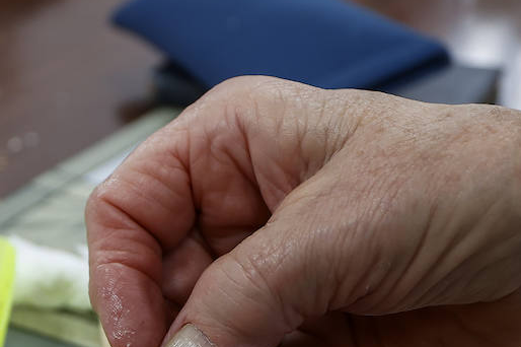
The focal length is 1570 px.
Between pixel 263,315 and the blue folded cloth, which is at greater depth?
The blue folded cloth.
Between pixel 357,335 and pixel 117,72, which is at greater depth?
Pixel 117,72.
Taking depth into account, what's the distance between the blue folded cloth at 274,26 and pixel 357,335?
The distance is about 22.2 cm.
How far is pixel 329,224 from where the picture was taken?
It's 39.4 cm away.
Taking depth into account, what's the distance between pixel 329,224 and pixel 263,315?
Close to 2.8 cm.
